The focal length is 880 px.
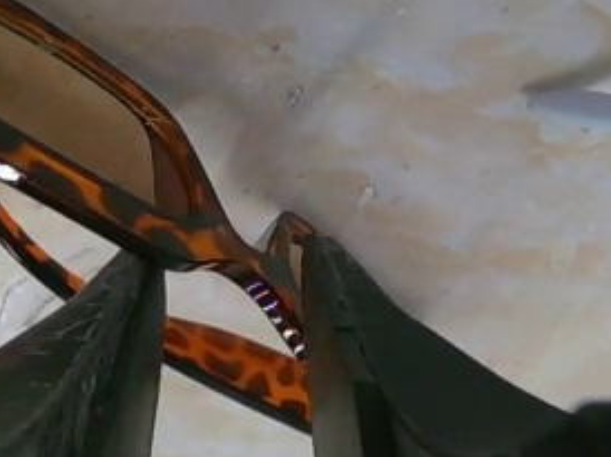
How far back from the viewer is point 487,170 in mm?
185

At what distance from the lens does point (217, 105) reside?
0.165 metres

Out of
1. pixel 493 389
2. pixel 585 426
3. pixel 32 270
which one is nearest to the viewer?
pixel 585 426

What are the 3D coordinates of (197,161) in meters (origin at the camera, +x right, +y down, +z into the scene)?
(-0.020, -0.012, 0.156)

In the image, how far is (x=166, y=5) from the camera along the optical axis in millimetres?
150

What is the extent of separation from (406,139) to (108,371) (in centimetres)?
9.9

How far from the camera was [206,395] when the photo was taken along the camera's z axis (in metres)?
0.218

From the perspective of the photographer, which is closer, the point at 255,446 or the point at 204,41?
the point at 204,41

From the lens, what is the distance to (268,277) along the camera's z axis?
0.146 meters

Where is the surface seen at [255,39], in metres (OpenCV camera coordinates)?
(-0.009, -0.035, 0.157)

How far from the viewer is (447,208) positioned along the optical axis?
190mm

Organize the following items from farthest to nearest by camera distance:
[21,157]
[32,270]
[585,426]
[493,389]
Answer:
[32,270] → [21,157] → [493,389] → [585,426]

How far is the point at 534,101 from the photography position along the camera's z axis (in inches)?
6.90

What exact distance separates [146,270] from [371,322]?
38 millimetres

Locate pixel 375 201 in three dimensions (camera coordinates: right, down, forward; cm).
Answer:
(1.5, -0.6, 18.6)

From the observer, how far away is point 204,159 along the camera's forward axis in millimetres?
173

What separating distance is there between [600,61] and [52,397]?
0.429 feet

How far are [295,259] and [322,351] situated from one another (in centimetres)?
5.5

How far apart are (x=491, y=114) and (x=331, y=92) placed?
0.111ft

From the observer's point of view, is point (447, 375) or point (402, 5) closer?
point (447, 375)

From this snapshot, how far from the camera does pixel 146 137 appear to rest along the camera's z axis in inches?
6.03

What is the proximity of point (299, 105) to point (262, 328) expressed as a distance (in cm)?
5.8

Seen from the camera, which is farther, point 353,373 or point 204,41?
point 204,41
